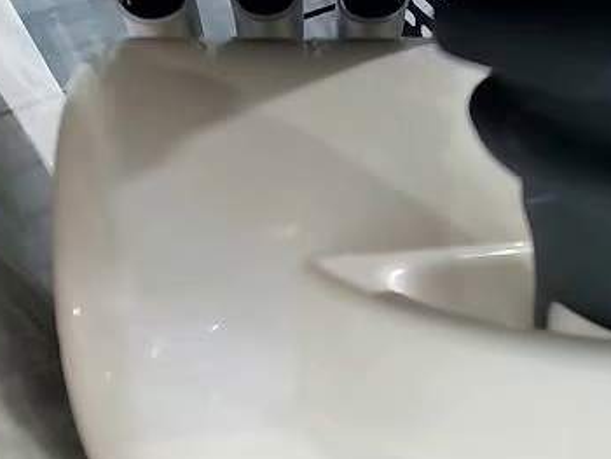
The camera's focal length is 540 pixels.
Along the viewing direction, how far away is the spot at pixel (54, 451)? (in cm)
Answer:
10.4
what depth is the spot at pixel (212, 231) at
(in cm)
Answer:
9.2
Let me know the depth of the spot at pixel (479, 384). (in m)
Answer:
0.079
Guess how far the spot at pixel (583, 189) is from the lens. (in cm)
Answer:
6.0
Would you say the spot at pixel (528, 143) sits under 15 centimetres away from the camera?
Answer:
Yes
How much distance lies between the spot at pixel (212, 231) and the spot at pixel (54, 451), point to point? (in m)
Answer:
0.052
